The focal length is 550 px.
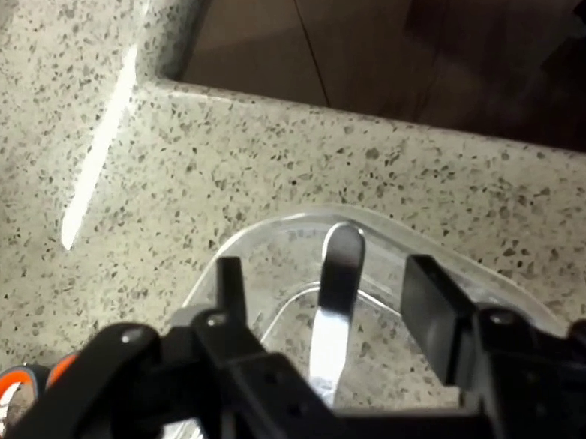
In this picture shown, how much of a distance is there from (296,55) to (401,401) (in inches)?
16.55

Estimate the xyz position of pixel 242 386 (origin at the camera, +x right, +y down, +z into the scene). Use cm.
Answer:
(-0.9, 2.9, 9.2)

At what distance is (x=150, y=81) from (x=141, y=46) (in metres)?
0.02

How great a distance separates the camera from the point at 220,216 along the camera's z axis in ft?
0.84

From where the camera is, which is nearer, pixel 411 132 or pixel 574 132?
pixel 411 132

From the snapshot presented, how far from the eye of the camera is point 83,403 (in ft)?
0.30

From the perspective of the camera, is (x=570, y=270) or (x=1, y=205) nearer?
(x=570, y=270)

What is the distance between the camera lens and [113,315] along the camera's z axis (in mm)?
254

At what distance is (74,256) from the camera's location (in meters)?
0.27

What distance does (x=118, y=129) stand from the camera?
11.09 inches

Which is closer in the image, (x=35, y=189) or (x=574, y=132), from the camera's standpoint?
(x=35, y=189)

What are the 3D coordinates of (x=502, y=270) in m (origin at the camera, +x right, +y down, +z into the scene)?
(0.081, 0.020, 0.226)

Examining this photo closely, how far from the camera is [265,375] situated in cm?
9.7

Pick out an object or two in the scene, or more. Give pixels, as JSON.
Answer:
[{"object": "spoon", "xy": [331, 338]}, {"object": "transparent bowl", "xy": [286, 258]}]

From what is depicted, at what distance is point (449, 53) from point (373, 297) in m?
1.06

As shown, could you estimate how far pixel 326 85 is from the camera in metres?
0.69

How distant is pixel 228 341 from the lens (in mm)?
115

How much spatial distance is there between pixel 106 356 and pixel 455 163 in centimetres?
17.9
